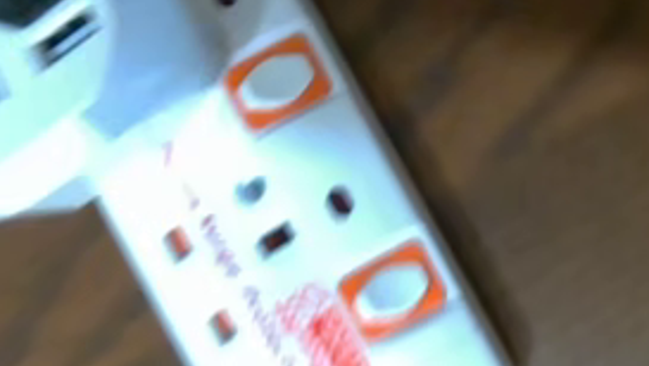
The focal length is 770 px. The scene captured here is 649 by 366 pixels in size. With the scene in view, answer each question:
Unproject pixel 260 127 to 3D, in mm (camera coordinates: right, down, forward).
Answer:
(-14, -12, 175)

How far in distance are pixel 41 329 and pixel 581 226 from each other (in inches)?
5.95

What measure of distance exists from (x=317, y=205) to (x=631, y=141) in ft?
0.240

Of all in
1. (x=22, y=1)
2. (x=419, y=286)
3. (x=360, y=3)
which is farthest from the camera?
(x=360, y=3)

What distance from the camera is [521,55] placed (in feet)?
0.592

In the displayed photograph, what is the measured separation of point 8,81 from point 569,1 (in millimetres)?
121

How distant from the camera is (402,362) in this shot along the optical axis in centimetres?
16.7

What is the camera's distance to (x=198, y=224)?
179 mm

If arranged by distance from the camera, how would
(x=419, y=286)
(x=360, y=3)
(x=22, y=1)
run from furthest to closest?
(x=360, y=3), (x=419, y=286), (x=22, y=1)

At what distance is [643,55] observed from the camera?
0.172 metres

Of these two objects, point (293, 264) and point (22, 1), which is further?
point (293, 264)

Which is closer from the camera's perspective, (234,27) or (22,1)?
(22,1)

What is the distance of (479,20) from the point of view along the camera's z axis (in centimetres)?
18.3

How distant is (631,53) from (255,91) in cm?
8.5

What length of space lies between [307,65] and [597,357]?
0.315 ft

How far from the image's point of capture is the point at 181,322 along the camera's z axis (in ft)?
0.598

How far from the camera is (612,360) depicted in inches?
6.91

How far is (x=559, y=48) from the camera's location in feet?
0.583

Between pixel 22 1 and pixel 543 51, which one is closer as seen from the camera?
pixel 22 1

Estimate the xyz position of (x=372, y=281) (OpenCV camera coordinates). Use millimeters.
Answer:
(11, 22, 170)

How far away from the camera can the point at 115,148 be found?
0.548 ft

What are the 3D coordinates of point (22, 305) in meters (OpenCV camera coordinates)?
(-0.086, 0.035, 0.225)

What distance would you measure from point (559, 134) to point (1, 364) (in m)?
0.169
